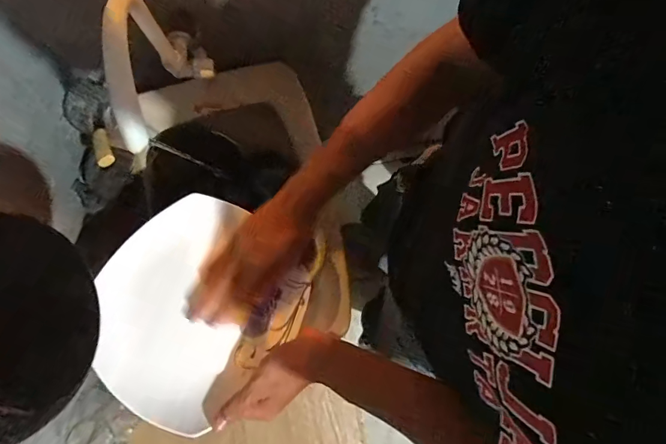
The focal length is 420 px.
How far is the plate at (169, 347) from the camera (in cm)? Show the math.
Opposite edges: (192, 193), (193, 439)
Physical size ~ 31.7 cm
Apparent size = sqrt((193 - 192)**2 + (439 - 193)**2) = 246 px
Distance from the camera = focal length * physical size / apparent size = 420 * 31.7 / 246 = 54.1 cm
